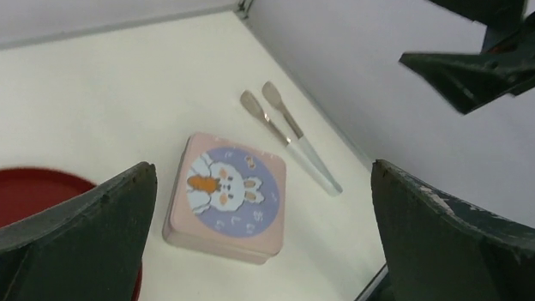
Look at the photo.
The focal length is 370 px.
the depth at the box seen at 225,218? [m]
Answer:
0.573 m
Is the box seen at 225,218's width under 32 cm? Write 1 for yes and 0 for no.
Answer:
1
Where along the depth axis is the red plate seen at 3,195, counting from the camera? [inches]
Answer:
20.1 in
